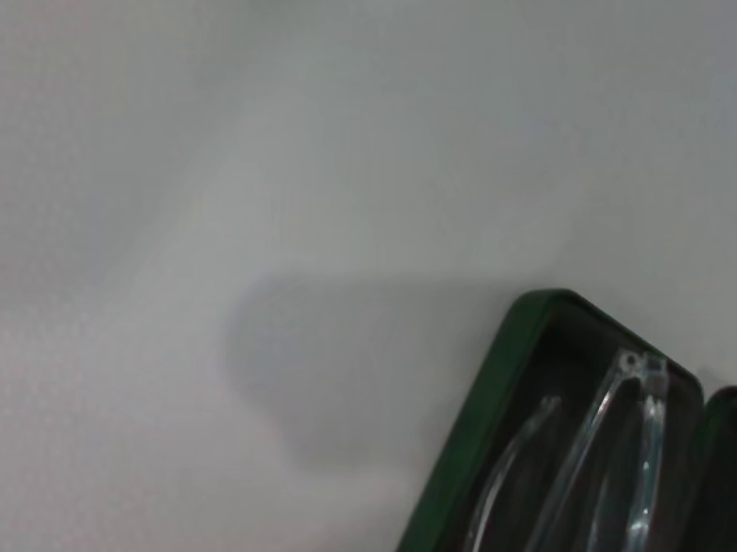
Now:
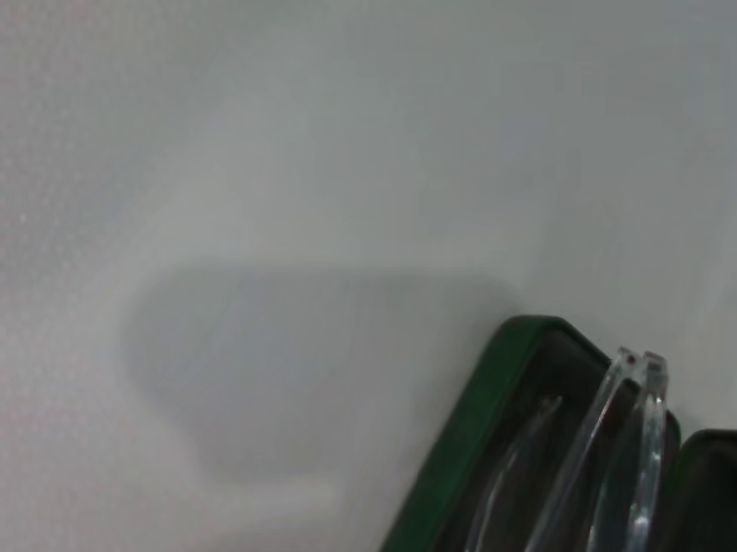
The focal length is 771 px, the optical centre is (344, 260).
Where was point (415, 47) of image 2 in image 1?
[413, 41]
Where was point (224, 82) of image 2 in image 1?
[231, 87]
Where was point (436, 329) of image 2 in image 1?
[449, 306]
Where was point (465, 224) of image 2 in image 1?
[473, 205]
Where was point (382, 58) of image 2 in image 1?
[381, 53]
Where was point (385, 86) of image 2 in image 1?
[385, 79]
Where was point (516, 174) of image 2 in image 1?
[521, 154]
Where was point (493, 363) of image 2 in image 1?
[506, 336]
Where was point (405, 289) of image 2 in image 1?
[416, 270]
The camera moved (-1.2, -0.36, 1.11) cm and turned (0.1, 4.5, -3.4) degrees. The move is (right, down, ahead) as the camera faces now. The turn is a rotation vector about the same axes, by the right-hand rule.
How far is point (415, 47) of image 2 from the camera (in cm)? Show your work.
In image 1: (413, 41)
Lens distortion: small
Without the rotation = (413, 41) rotated by (-0.1, -4.5, 3.4) degrees = (365, 46)
Shift in x = 365 − 415 = -50 px
Pixels from centre = 365 − 344 = 21 px
Depth = (focal length × move right − pixels from centre × move ahead) / shift = (771 × (-1.2) − 21 × 1.11) / (-50) = (-925.2 − 23.31) / (-50) = -948.51 / (-50) = 19.0 cm
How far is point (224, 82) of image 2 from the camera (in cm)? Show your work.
In image 1: (231, 87)
Lens distortion: small
Without the rotation = (231, 87) rotated by (-0.1, -4.5, 3.4) degrees = (179, 78)
Shift in x = 179 − 224 = -45 px
Pixels from centre = 179 − 344 = -165 px
Depth = (focal length × move right − pixels from centre × move ahead) / shift = (771 × (-1.2) − (-165) × 1.11) / (-45) = (-925.2 − (-183.15)) / (-45) = -742.05 / (-45) = 16.5 cm
